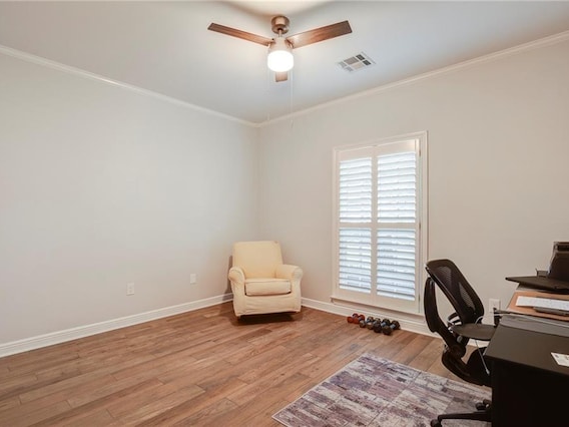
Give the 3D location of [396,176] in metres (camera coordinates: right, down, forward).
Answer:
(1.25, -0.41, 3.47)

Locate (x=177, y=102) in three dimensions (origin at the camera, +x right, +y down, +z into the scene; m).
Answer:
(-1.38, -1.43, 4.04)

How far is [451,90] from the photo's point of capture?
3.13m

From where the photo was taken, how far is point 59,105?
10.2ft

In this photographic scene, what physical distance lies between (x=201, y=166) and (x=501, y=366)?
3.95m

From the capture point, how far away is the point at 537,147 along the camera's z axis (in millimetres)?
2667

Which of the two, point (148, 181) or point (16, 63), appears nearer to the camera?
point (16, 63)

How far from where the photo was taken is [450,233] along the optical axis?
3.14 metres

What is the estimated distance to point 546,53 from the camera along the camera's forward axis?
103 inches

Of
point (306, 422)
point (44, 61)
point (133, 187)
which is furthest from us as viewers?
point (133, 187)

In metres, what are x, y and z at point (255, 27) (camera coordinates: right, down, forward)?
(-0.23, -1.48, 2.49)

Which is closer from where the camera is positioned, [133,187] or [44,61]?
[44,61]

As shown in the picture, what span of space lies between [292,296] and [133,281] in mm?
1853

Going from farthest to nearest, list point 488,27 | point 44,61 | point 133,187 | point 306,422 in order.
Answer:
point 133,187, point 44,61, point 488,27, point 306,422

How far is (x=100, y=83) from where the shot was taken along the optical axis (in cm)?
338

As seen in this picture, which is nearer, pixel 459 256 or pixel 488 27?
pixel 488 27

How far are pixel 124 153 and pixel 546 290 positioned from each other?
13.3 ft

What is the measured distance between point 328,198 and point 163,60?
243 cm

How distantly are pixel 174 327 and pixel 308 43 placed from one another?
3.15m

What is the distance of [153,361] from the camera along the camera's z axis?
2703 mm

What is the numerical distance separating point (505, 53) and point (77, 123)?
4176mm

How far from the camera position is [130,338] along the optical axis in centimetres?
321

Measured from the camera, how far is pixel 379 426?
1855mm
